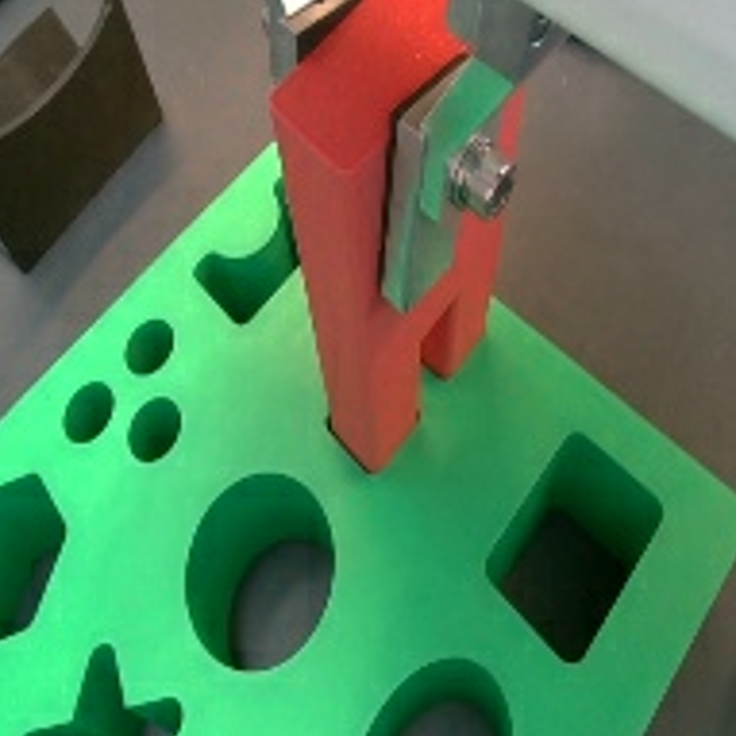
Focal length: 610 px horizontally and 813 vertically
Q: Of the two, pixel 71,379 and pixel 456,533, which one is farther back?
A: Pixel 71,379
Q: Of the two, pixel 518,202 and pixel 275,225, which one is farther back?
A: Pixel 518,202
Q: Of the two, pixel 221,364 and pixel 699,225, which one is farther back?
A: Pixel 699,225
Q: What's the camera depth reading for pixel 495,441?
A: 21.6 cm
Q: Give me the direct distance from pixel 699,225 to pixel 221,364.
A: 23.7 cm
